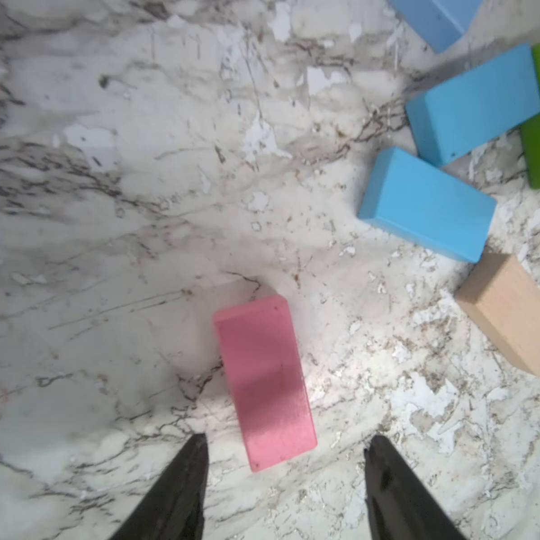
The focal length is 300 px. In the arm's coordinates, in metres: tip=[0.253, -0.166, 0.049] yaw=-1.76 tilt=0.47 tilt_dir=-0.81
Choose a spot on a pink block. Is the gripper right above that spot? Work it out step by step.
Pink block: pixel (291, 424)
Spot straight below the gripper: (270, 414)
Error right in the picture ≈ 0.009 m
Error up in the picture ≈ -0.004 m
Picture right, in the arm's axes = (cos(yaw), sin(yaw)) = (cos(-1.76), sin(-1.76)) = (-0.188, -0.982)
Picture up, in the arm's axes = (-sin(yaw), cos(yaw)) = (0.982, -0.188)
Move = error right * picture right + error up * picture up = 0.009 * (-0.188, -0.982) + (-0.004) * (0.982, -0.188) = (-0.006, -0.008) m
Goal = tip + move = (0.253, -0.166) + (-0.006, -0.008) = (0.247, -0.174) m
Distance to move = sqrt((-0.006)^2 + (-0.008)^2) = 0.010 m
Lined up (within 0.02 m)? 0.010 < 0.02, so yes
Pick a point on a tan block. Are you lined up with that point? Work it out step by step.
Tan block: pixel (501, 299)
Spot straight below the gripper: (270, 414)
Error right in the picture ≈ 0.117 m
Error up in the picture ≈ 0.035 m
Picture right, in the arm's axes = (cos(yaw), sin(yaw)) = (cos(-1.76), sin(-1.76)) = (-0.188, -0.982)
Picture up, in the arm's axes = (-sin(yaw), cos(yaw)) = (0.982, -0.188)
Move = error right * picture right + error up * picture up = 0.117 * (-0.188, -0.982) + 0.035 * (0.982, -0.188) = (0.012, -0.121) m
Goal = tip + move = (0.253, -0.166) + (0.012, -0.121) = (0.265, -0.287) m
Distance to move = sqrt(0.012^2 + (-0.121)^2) = 0.122 m
Lined up (within 0.02 m)? 0.122 >= 0.02, so no
